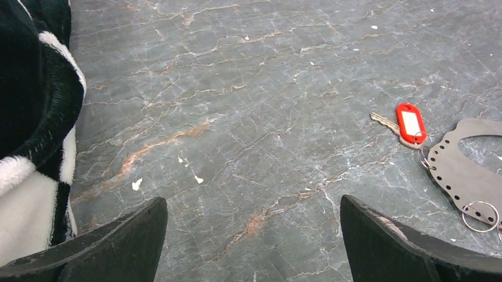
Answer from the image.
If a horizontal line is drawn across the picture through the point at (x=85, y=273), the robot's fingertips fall above it.
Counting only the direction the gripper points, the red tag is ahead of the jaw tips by 4 inches.
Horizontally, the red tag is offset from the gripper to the right.
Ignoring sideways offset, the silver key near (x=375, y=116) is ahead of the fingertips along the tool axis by 5 inches.
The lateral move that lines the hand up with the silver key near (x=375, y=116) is 4 inches to the right.
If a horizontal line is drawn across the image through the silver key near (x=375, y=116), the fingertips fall below it.
